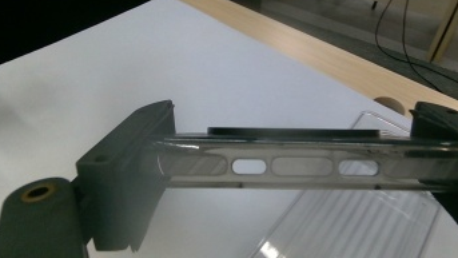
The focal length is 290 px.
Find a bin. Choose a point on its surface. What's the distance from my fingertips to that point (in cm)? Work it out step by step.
Where the fingertips would meet: at (288, 114), depth ≈ 11.2 cm
Bin: at (357, 221), depth ≈ 29.9 cm
Forward = object depth - fingertip depth = 29.9 - 11.2 = 18.7 cm
Right of the fingertips ≈ 8.6 cm
Down from the fingertips ≈ 12.2 cm
Straight-line distance = √(forward² + right² + down²) = √(18.7² + 8.6² + 12.2²) = 23.9 cm
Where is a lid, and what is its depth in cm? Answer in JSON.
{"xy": [297, 165], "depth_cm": 7.4}
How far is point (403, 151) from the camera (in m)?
0.073
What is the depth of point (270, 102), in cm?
42.2
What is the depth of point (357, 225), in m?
0.296
